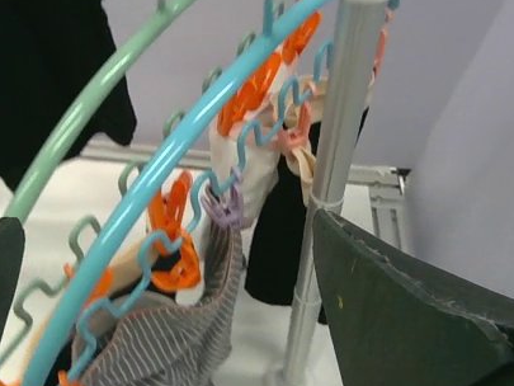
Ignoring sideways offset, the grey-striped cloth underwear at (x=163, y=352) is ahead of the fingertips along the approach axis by 6 cm.
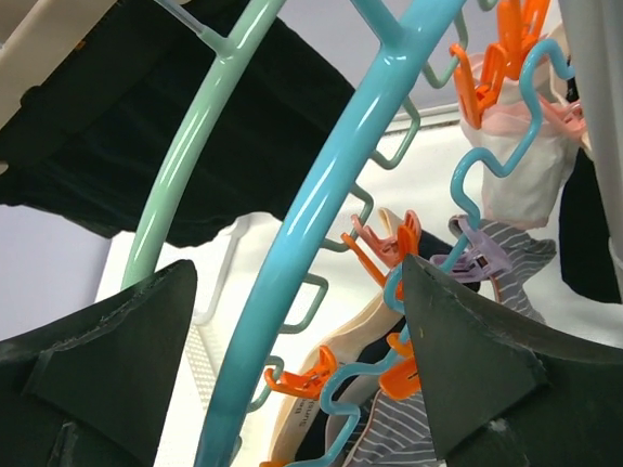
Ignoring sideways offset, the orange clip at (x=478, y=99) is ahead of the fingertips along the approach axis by 14 cm.
